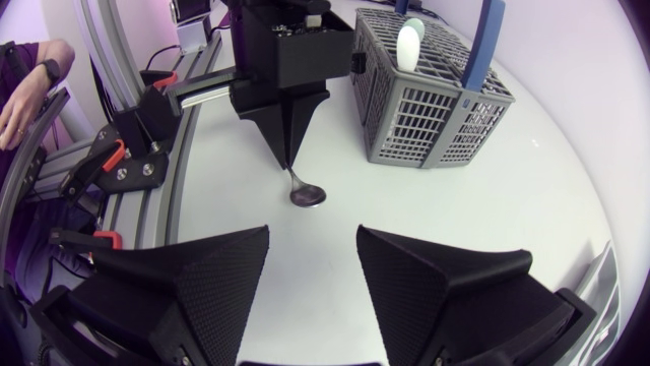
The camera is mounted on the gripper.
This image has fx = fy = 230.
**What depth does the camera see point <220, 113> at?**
Approx. 307 millimeters.

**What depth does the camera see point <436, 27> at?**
Approx. 267 millimeters.

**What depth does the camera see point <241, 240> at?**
Approx. 86 millimeters.

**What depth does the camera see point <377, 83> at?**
Approx. 219 millimeters.

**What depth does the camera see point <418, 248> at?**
Approx. 67 millimeters.

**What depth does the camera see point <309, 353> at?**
Approx. 143 millimeters.

